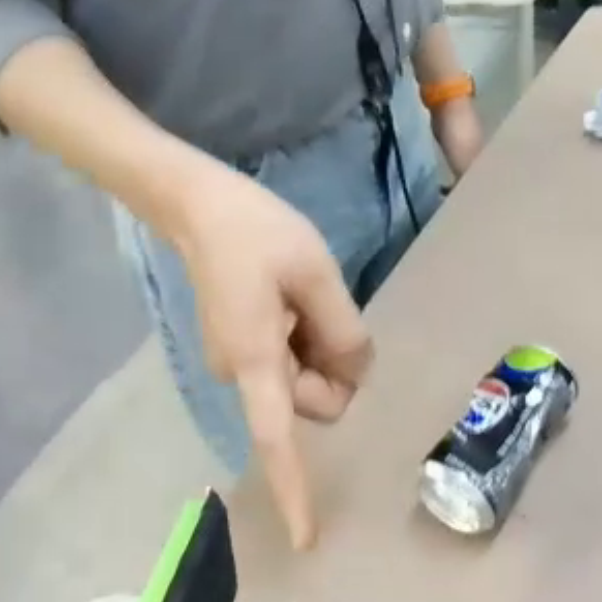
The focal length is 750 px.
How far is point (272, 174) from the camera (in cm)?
62.1
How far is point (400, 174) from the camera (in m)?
0.698
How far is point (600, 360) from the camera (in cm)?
52.4
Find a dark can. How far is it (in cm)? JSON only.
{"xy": [472, 474], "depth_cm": 39.7}
